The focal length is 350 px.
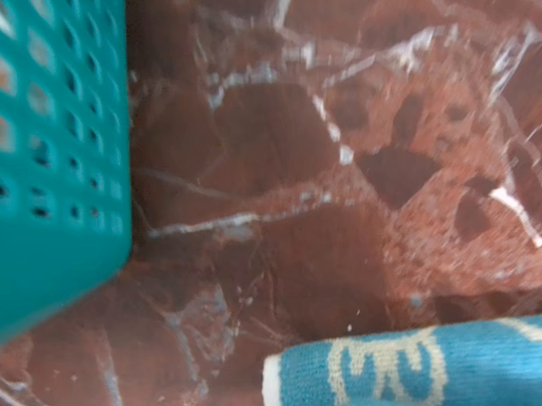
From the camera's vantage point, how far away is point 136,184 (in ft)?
0.50

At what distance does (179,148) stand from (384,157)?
80mm

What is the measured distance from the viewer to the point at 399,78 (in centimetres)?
13.7

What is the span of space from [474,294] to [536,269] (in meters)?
0.03

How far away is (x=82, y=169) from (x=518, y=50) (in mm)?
155

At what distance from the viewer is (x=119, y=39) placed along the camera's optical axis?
148mm

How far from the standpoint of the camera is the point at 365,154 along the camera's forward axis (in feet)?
0.45

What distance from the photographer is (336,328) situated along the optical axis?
0.425 feet

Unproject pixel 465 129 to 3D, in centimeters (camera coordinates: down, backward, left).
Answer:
(-2.7, -12.8, -7.5)

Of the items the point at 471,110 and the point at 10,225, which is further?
the point at 471,110

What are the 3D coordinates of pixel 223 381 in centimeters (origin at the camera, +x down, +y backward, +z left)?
(6.4, -13.6, 1.7)

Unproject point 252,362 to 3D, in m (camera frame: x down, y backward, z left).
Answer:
(0.057, -0.135, 0.006)

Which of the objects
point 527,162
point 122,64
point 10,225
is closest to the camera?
point 10,225

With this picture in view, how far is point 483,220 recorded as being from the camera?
12.3 cm

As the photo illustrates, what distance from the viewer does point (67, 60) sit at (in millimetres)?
106

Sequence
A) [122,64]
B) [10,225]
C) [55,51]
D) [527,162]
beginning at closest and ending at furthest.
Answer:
[10,225] → [55,51] → [527,162] → [122,64]

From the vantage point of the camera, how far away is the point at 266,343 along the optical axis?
0.14 m

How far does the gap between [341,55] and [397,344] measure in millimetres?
105

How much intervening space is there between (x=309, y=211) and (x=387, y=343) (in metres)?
0.05

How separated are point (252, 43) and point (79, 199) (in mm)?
85

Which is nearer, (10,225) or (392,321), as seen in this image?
(10,225)

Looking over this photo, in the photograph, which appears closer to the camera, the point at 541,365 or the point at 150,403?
the point at 541,365

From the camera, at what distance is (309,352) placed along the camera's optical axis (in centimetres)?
11.6
